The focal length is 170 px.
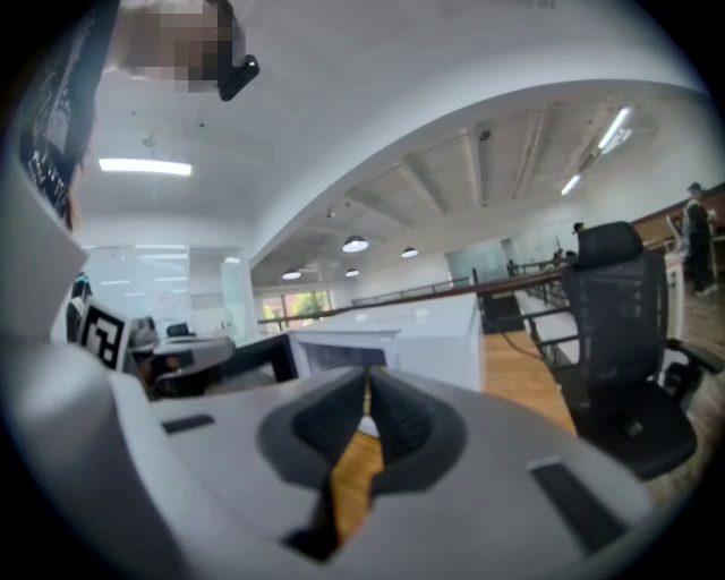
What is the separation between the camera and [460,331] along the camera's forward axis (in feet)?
0.552

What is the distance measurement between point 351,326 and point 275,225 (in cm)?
239.8

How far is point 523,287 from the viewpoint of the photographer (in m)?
0.657

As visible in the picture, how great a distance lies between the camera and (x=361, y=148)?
1.256m

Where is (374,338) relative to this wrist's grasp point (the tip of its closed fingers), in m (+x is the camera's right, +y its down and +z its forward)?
(0.018, 0.038, 0.159)

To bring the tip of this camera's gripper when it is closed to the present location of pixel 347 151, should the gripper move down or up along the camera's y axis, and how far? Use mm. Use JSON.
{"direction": "up", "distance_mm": 1267}

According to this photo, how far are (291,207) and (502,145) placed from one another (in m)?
4.238

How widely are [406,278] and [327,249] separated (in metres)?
2.678

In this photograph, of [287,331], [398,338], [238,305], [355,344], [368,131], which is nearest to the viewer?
[398,338]

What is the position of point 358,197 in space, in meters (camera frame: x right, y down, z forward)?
(-0.213, -1.996, 3.802)

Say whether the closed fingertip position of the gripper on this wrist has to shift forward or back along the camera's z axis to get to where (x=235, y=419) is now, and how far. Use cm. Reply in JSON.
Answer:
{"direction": "back", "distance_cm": 6.6}

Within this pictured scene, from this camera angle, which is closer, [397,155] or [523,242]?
[397,155]

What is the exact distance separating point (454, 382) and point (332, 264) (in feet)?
17.607

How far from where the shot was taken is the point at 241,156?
2.055 m

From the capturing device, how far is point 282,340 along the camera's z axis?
401 mm

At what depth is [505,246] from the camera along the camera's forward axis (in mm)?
4104

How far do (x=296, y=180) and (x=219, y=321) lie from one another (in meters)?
2.945

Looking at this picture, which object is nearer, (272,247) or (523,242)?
(272,247)

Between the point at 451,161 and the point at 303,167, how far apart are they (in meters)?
3.164

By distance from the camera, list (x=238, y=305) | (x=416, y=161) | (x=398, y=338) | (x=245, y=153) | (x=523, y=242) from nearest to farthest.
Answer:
(x=398, y=338) < (x=245, y=153) < (x=238, y=305) < (x=416, y=161) < (x=523, y=242)

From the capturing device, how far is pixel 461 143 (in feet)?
8.329

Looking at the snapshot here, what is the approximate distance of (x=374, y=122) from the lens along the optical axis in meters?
1.164

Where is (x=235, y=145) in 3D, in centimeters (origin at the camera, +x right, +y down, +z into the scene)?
(-206.5, -212.6, 181.9)

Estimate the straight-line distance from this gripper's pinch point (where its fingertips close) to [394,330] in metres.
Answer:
0.139

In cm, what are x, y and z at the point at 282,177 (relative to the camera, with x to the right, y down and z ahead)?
(-123.3, -151.9, 210.3)

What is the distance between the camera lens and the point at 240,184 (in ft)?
8.468

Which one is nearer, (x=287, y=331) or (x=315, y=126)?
(x=287, y=331)
